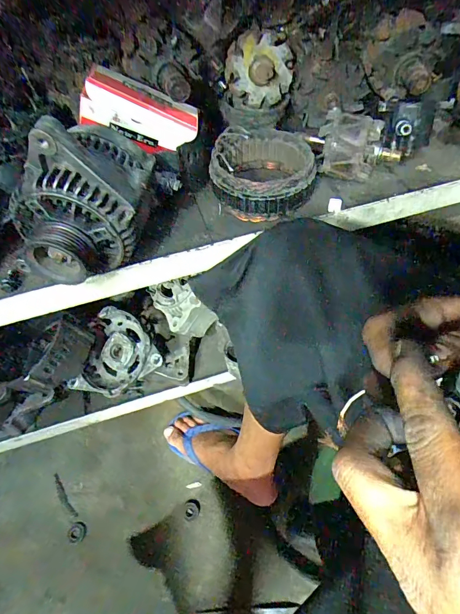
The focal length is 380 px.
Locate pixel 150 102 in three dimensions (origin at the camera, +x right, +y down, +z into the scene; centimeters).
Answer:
(-9.0, -23.2, 42.9)

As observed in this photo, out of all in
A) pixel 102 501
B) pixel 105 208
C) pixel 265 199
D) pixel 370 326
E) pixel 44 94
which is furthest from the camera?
pixel 102 501

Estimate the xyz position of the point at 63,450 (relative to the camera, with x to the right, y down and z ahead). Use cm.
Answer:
(-33.9, 29.2, 76.9)

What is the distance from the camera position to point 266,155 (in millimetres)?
525

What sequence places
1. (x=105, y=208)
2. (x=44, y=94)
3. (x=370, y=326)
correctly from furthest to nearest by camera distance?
(x=44, y=94) → (x=105, y=208) → (x=370, y=326)

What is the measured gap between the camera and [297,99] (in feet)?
1.806

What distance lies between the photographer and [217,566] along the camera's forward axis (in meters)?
0.645

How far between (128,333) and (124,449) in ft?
0.893

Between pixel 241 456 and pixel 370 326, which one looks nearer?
pixel 370 326

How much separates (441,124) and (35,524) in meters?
0.946

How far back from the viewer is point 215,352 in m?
0.731

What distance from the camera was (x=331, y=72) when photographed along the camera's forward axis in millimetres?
523

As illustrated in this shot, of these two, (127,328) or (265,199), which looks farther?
(127,328)

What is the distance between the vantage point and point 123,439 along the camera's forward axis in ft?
2.557

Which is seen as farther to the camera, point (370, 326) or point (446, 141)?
point (446, 141)

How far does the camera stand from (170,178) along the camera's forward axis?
0.434 m

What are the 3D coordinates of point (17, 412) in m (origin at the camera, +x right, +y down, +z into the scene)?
(-0.358, 0.177, 0.637)

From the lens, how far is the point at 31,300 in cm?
42.6

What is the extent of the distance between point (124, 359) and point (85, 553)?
1.224 feet

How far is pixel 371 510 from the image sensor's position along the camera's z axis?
6.04 inches

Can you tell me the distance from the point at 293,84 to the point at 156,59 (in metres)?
0.197

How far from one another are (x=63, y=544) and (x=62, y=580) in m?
0.054
